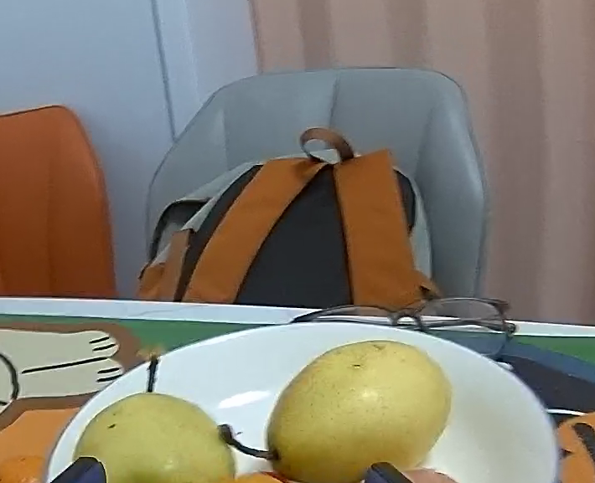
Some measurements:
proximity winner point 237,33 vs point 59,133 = point 59,133
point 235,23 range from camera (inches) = 51.1
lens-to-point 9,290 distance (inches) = 42.0
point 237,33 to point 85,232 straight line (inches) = 22.6
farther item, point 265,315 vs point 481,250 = point 481,250
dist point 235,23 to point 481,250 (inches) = 33.5
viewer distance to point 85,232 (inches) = 40.2
